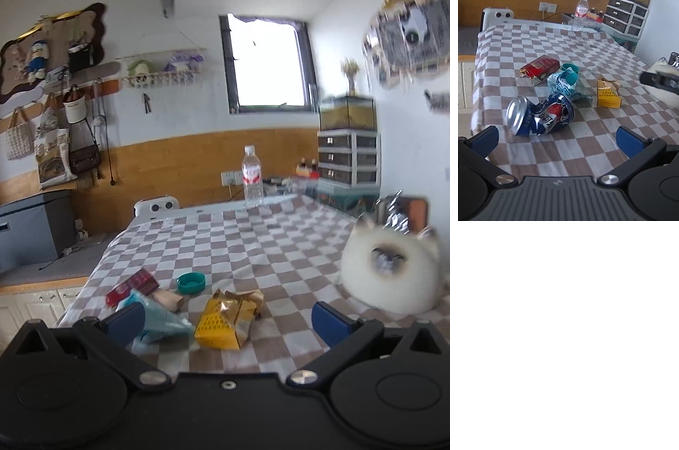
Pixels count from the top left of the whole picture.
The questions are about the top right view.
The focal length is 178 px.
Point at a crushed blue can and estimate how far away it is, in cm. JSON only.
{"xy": [540, 116], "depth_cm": 25.3}
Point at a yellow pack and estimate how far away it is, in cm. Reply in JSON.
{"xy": [608, 94], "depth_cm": 37.2}
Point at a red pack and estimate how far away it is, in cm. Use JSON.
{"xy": [540, 68], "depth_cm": 40.1}
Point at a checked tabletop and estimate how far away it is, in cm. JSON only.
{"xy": [605, 55], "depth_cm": 70.9}
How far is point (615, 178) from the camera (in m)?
0.06
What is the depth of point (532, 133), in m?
0.24
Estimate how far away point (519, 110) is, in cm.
24.5
